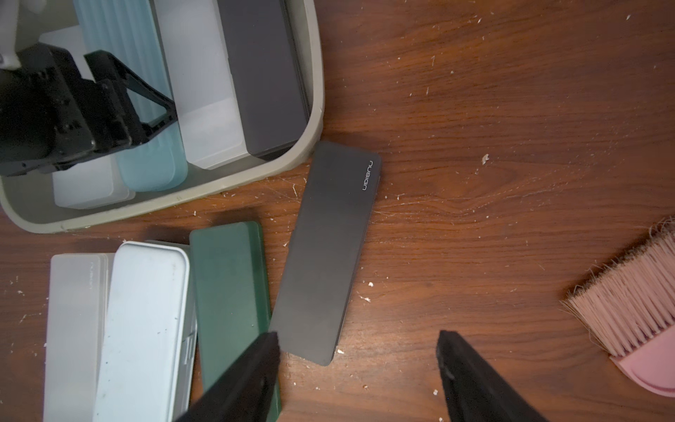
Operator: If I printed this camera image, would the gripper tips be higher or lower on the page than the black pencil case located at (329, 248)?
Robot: lower
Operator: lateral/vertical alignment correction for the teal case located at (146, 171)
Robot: left by 227 mm, up by 7 mm
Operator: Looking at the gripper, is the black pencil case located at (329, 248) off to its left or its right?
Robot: left
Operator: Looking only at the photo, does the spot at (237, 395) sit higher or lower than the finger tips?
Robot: lower
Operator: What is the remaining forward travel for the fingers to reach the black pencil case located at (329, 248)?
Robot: 129 mm
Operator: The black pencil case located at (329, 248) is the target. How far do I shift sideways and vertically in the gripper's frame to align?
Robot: left by 18 mm, down by 45 mm
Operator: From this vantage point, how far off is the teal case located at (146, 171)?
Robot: 266 mm
